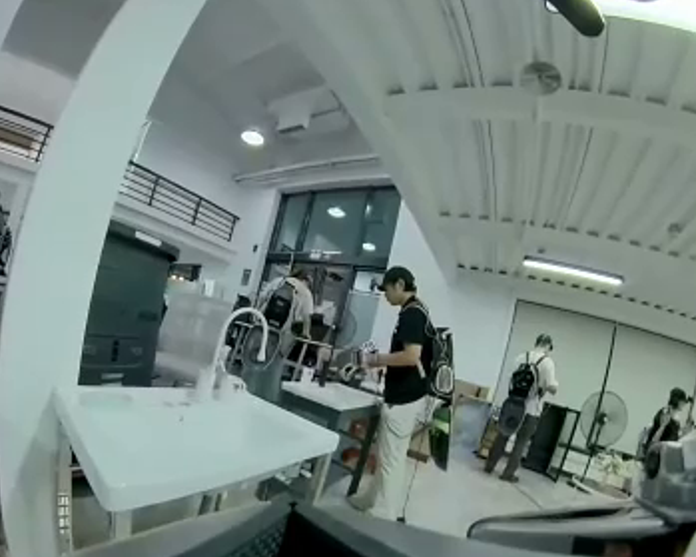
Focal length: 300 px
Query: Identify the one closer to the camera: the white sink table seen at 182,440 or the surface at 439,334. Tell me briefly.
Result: The white sink table seen at 182,440.
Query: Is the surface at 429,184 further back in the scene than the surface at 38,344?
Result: yep
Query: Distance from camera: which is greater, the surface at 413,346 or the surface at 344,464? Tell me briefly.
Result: That's the surface at 344,464.
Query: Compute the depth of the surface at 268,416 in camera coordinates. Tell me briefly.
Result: Roughly 2.9 ft.
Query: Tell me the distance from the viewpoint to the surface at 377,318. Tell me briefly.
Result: Approximately 19.2 ft.
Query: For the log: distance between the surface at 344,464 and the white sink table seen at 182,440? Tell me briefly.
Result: 6.2 ft
